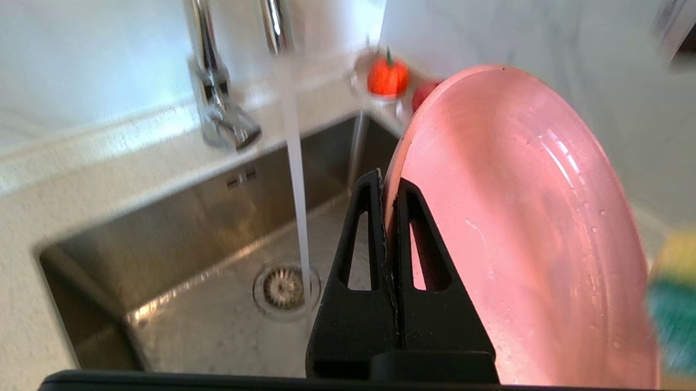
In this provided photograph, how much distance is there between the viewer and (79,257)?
0.448 metres

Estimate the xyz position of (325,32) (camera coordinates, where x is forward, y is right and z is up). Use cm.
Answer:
(61.9, -3.8, 29.9)

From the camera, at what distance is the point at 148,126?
0.500 metres

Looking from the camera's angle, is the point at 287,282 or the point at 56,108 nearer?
the point at 56,108

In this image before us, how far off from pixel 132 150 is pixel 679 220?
28.92 inches

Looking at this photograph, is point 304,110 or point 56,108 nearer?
point 56,108

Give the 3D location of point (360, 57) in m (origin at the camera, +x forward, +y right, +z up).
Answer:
(0.703, 0.025, 0.289)

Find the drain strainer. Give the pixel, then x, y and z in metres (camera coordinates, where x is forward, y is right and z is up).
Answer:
[282,285], at (0.664, -0.122, -0.155)

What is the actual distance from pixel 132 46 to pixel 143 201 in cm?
19.2

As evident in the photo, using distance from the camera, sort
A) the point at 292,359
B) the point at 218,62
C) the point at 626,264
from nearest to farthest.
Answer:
the point at 626,264, the point at 218,62, the point at 292,359

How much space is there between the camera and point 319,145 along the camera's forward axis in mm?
635

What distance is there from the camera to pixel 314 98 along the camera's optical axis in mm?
643

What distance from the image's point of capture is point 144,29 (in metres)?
0.427

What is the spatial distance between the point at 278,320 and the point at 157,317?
0.200 meters

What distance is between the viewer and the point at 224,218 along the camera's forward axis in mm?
590

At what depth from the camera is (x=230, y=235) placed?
631mm

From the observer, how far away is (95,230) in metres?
0.440

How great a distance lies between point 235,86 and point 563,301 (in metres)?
0.525
